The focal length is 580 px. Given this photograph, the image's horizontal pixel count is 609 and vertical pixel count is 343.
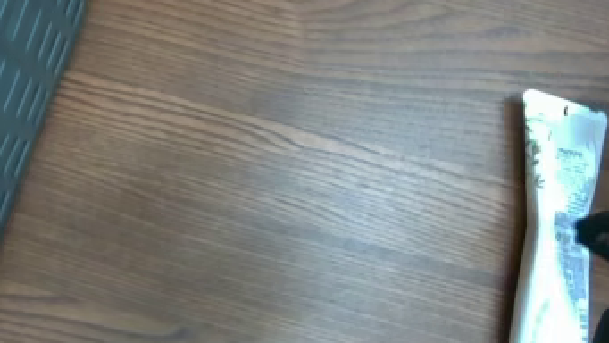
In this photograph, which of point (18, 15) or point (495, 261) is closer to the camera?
point (18, 15)

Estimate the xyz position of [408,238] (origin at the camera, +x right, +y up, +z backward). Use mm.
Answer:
(76, -49, -442)

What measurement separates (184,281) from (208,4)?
0.698 ft

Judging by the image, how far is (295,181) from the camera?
0.440 metres

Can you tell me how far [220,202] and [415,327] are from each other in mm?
170

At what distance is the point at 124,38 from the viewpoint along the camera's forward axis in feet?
1.442

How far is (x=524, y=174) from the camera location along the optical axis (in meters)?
0.451

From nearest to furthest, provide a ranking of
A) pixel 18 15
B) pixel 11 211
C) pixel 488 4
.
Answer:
1. pixel 18 15
2. pixel 11 211
3. pixel 488 4

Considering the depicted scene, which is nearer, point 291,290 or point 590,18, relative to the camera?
point 291,290

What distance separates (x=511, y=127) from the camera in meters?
0.454

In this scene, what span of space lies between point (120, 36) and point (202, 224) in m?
0.159

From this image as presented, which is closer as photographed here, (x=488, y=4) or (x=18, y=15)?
(x=18, y=15)

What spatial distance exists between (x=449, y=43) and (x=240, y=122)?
175 mm

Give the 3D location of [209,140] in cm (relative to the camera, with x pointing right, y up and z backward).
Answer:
(-7.2, 2.4, -43.8)

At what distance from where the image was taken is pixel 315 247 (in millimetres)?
437

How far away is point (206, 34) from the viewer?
0.444 m

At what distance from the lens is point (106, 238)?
1.403 feet

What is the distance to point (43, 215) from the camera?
0.426 meters

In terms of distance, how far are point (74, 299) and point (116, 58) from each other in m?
0.183

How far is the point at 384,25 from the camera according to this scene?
0.454 m

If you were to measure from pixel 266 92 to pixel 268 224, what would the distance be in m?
0.100

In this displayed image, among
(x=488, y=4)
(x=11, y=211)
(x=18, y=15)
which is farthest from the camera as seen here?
(x=488, y=4)

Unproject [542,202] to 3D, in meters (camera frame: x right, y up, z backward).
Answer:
(0.167, -0.022, -0.418)
